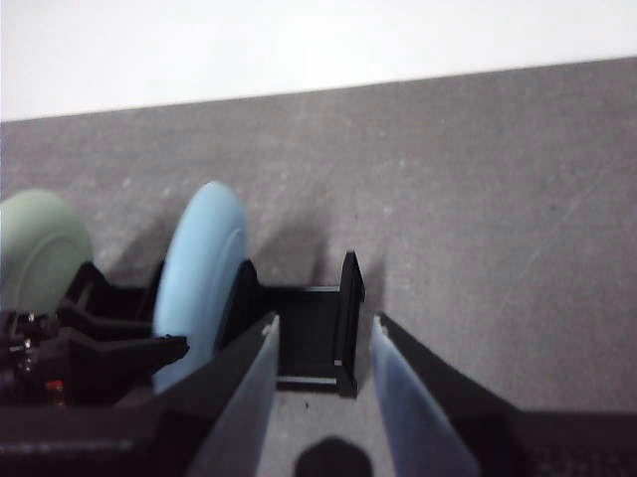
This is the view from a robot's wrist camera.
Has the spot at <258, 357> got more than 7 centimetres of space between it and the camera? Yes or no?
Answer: Yes.
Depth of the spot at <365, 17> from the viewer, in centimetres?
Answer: Around 67 centimetres.
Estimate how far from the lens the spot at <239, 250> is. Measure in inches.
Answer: Around 17 inches.
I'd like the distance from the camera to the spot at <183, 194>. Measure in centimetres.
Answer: Around 66 centimetres.
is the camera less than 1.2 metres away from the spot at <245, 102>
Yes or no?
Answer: Yes.
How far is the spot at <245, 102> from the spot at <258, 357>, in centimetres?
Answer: Around 74 centimetres.
